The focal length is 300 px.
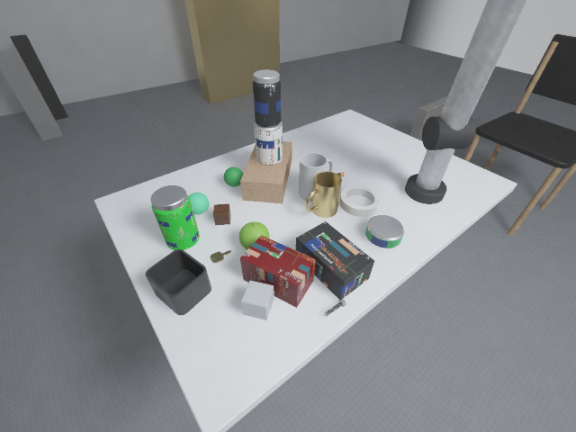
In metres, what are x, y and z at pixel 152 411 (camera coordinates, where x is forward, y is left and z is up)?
(0.998, 0.456, -0.659)

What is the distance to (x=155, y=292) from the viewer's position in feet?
1.902

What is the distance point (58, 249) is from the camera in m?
1.521

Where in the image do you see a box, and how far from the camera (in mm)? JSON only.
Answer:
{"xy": [266, 178], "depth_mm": 775}

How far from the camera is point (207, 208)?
2.483 feet

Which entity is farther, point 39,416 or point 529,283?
point 529,283

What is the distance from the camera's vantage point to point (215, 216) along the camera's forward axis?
719 millimetres

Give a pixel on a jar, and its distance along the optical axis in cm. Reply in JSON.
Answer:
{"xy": [266, 98], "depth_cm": 69.5}

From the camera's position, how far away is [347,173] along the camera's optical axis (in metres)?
0.914

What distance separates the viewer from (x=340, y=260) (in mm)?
581

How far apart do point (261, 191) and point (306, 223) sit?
0.486 feet

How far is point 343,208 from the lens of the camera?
785mm

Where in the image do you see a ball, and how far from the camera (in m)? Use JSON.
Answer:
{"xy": [199, 202], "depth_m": 0.732}

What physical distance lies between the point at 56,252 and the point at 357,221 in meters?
1.561

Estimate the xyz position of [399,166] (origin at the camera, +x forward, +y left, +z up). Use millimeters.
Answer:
(942, -353, 156)

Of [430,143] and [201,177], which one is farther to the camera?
[201,177]

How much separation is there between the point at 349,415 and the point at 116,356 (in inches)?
34.66

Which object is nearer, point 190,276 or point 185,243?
point 190,276

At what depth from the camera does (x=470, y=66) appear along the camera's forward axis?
0.591 metres

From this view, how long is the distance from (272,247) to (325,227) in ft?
0.434
